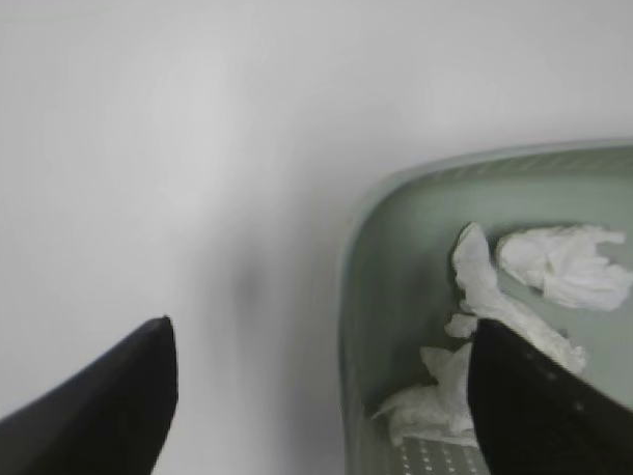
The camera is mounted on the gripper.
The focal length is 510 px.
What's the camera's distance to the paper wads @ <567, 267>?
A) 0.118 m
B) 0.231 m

B)

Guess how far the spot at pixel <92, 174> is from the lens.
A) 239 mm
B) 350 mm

A)

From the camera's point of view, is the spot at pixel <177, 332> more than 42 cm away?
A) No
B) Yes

A)

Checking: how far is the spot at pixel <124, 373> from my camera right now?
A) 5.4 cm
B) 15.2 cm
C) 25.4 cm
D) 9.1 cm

D)

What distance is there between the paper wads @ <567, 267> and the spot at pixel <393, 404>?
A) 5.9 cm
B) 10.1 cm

B)

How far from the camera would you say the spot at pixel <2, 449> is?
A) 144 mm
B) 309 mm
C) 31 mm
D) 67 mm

D)

